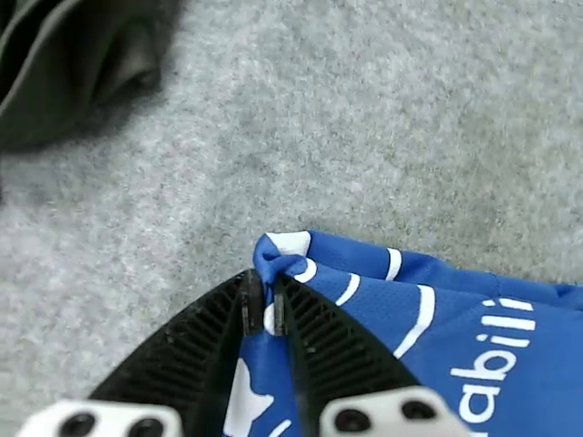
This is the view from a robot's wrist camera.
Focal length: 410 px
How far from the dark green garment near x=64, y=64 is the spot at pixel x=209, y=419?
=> They're about 10.9 cm apart.
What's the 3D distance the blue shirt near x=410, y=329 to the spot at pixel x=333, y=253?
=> They're about 3.7 cm apart.
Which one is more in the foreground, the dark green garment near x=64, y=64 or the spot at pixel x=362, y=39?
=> Looks like the dark green garment near x=64, y=64.
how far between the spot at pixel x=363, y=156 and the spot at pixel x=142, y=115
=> Looks like 8.7 cm.
